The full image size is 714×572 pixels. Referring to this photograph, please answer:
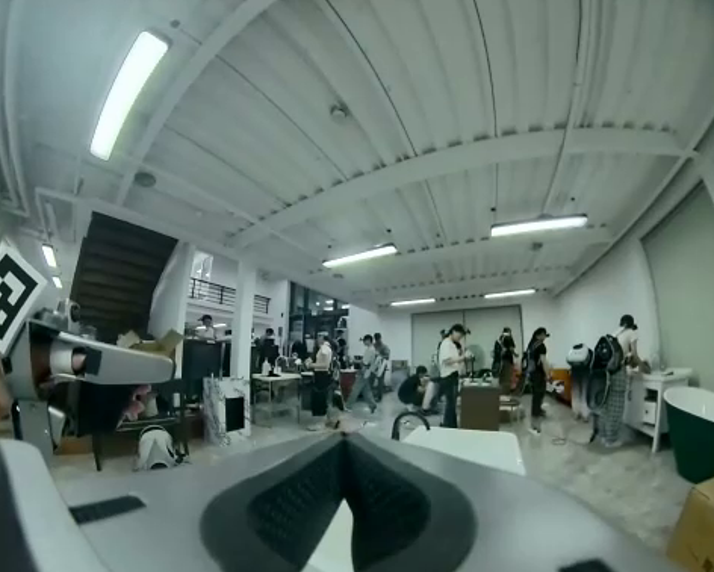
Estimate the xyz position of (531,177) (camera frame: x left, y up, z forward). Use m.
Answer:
(-1.837, 1.209, 2.026)

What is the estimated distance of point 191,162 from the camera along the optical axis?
185.0 centimetres

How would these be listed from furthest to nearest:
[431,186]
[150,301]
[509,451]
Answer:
[150,301] → [431,186] → [509,451]

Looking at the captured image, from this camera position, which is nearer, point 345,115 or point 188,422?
point 345,115

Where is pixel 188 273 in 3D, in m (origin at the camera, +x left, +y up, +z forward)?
(2.413, 0.255, 2.844)

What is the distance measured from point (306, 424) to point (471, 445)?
2.887 m

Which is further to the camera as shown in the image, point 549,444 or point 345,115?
point 549,444

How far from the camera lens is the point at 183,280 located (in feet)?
9.087

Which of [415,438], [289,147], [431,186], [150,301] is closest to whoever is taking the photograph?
[415,438]

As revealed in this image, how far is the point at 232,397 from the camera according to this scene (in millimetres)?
2368

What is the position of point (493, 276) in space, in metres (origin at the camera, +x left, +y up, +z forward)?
(-3.235, 0.307, 4.988)

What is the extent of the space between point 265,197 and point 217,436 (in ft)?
9.584

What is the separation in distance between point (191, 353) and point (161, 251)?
1.603m

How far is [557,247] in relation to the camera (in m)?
3.316

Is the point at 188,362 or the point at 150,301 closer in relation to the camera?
the point at 188,362

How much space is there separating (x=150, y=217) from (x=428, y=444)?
3742 millimetres

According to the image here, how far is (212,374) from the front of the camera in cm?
273.2

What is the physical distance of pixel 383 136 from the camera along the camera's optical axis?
1814mm

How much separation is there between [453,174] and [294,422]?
4108 mm

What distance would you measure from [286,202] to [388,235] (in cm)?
153.3

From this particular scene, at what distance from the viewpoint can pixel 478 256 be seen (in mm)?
4000

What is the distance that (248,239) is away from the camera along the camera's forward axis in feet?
10.292

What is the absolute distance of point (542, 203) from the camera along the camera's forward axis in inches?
93.17
